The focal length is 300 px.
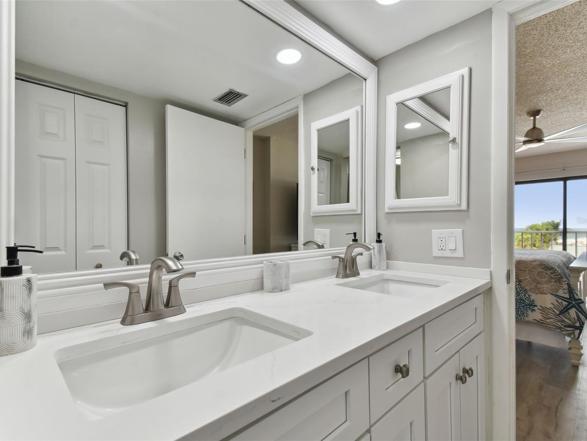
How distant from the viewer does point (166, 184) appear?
2.97 ft

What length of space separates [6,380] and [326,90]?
154 centimetres

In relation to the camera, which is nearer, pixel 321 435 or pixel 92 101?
pixel 321 435

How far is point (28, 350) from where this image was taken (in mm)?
561

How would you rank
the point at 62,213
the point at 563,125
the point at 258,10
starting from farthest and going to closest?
the point at 563,125 → the point at 258,10 → the point at 62,213

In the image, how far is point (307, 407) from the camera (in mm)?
519

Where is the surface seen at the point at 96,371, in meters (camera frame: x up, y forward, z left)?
(-0.32, 0.61, 0.41)

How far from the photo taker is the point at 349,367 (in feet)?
2.01

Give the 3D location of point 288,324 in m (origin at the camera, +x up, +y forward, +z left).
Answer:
(-0.26, 0.73, 0.01)

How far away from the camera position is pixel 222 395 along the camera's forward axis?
0.43 metres

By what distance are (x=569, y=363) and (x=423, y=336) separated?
252cm

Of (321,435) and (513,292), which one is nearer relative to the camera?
(321,435)

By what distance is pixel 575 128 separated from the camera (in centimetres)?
287

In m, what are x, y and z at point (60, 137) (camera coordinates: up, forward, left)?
(0.20, 0.70, 0.57)

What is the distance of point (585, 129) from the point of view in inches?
115

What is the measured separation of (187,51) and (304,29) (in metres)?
0.59

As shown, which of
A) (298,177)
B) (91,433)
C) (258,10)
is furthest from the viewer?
(298,177)

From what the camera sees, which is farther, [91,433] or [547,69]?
[547,69]

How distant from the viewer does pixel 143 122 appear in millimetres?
860

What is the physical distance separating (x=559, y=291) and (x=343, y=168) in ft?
7.12

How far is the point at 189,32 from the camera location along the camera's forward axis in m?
0.98

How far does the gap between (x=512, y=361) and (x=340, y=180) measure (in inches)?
43.6

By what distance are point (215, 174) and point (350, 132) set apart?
92 centimetres
